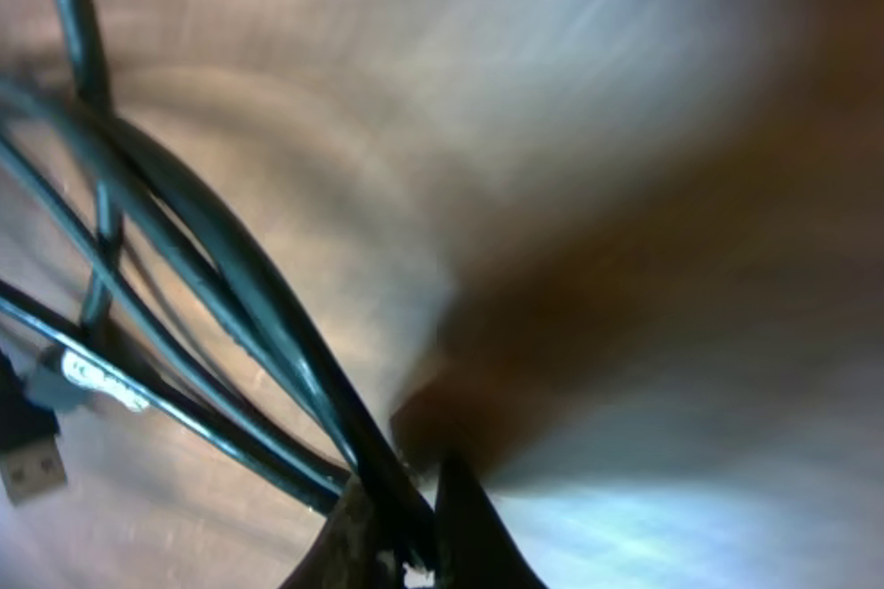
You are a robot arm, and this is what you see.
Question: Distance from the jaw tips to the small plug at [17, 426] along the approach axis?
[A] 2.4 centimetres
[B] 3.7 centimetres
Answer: [B] 3.7 centimetres

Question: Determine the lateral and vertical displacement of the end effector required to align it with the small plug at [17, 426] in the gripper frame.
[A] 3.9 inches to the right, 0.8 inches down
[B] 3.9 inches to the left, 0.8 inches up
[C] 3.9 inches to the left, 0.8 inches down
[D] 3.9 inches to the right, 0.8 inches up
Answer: [C] 3.9 inches to the left, 0.8 inches down

